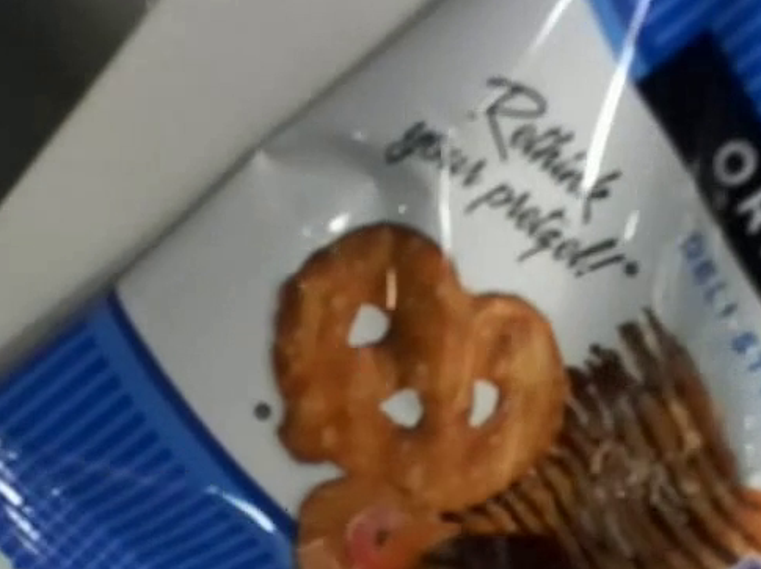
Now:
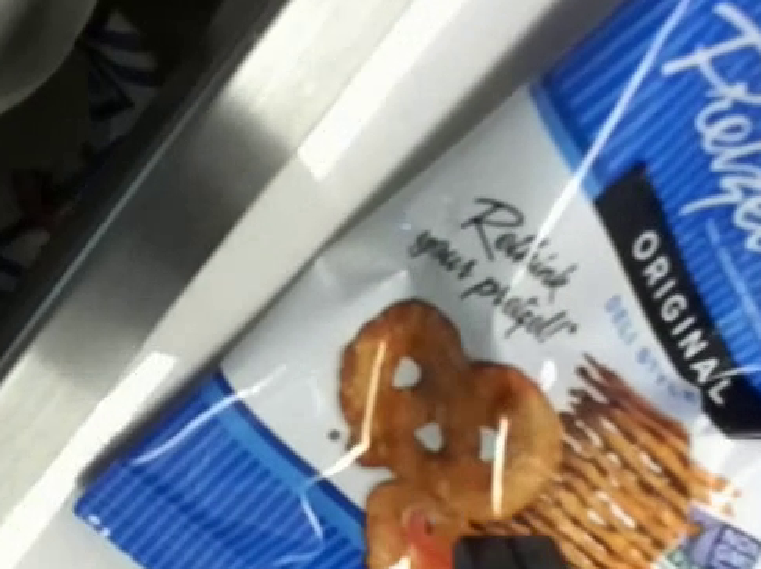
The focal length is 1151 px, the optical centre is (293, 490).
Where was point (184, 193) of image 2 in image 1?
out of view
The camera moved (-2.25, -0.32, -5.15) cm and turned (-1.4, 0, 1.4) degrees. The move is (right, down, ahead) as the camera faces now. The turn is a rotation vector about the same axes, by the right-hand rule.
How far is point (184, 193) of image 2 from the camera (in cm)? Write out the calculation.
Match in image 1: out of view, so can't triangulate
Estimated depth ≈ 19.9 cm
